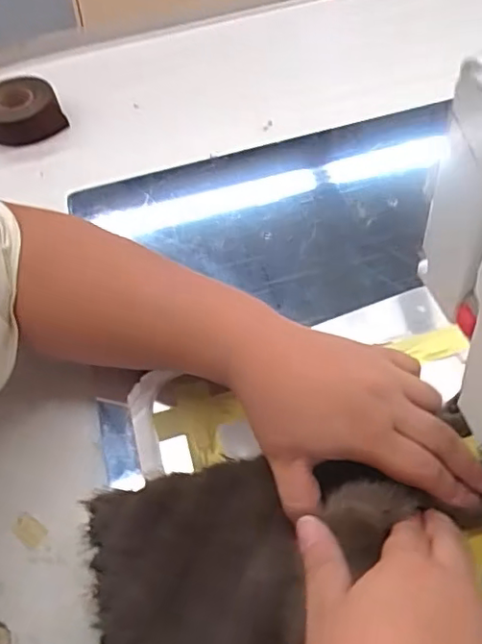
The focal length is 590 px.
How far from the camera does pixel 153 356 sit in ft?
1.371

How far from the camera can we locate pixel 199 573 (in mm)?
345

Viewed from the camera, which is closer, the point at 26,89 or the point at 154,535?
the point at 154,535

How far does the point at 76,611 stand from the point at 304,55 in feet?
2.293

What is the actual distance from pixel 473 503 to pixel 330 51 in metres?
0.630

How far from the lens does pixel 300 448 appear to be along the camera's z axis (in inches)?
14.38

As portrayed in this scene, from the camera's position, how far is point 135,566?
0.355m

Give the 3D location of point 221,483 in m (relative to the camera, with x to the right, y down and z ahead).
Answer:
(-0.013, 0.106, 0.388)

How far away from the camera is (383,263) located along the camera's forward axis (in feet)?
1.649

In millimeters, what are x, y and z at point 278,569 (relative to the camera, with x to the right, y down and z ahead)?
(22, 146, 344)

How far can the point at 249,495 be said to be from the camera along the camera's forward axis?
378 mm

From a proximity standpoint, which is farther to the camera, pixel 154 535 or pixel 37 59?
pixel 37 59

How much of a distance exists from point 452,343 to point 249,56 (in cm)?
53.0

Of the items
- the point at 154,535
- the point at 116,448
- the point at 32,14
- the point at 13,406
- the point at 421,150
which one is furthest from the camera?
the point at 32,14

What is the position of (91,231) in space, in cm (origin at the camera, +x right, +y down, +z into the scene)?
(-11.2, -6.8, 44.9)

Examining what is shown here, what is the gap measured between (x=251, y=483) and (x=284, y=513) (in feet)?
0.108

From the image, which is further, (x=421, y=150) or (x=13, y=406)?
(x=421, y=150)

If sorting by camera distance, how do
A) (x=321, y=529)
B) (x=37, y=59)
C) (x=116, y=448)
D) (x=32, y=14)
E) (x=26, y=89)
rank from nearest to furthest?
1. (x=321, y=529)
2. (x=116, y=448)
3. (x=26, y=89)
4. (x=37, y=59)
5. (x=32, y=14)

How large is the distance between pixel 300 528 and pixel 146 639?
108mm

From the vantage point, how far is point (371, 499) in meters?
0.351

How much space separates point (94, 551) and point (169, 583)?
60 millimetres

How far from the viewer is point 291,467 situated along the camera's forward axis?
14.47 inches

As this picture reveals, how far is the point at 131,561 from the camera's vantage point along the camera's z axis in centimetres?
35.8
